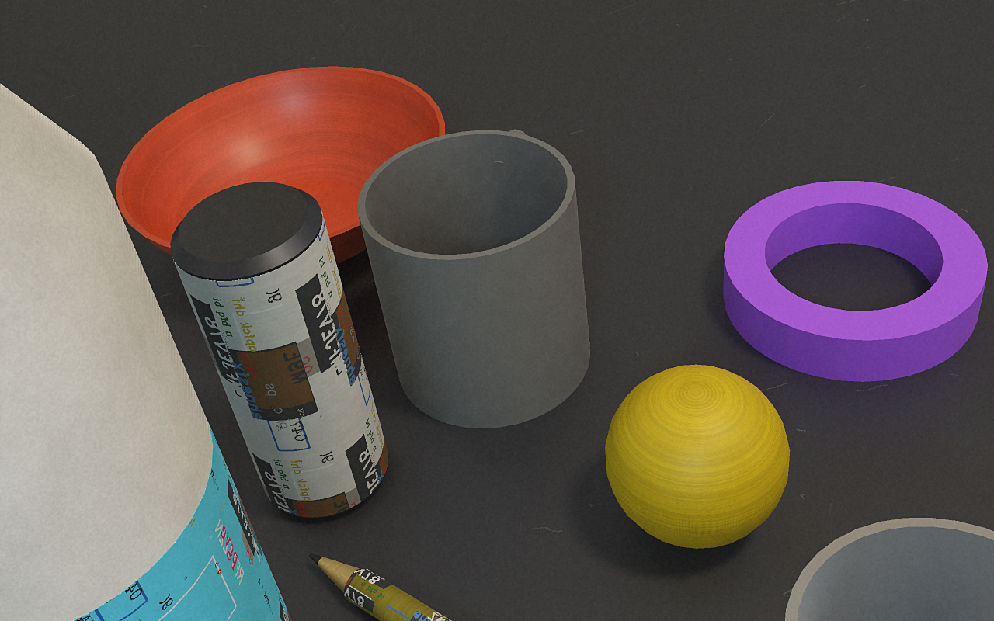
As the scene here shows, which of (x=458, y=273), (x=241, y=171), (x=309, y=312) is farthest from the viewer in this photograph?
(x=241, y=171)

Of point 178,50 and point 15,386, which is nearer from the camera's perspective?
point 15,386

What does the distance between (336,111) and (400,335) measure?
0.22 meters

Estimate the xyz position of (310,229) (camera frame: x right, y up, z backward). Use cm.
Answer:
(-6.3, 2.7, -38.5)

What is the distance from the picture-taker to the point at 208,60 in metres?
0.77

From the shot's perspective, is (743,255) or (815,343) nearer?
(815,343)

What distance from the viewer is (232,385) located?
413mm

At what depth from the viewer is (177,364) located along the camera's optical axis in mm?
263

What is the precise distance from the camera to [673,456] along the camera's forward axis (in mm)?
388

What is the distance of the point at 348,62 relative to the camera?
0.74 m

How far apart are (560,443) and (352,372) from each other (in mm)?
100

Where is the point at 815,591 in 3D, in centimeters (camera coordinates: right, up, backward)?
(8.6, -7.6, -30.8)

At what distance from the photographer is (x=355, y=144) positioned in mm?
642

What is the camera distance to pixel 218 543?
0.914 ft

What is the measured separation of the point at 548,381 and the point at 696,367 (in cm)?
8.5

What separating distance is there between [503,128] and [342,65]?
0.467 feet

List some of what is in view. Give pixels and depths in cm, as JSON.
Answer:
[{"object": "ball", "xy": [697, 456], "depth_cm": 38.6}, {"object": "bowl", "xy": [278, 143], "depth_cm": 64.9}]

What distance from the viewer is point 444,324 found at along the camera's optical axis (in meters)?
0.45
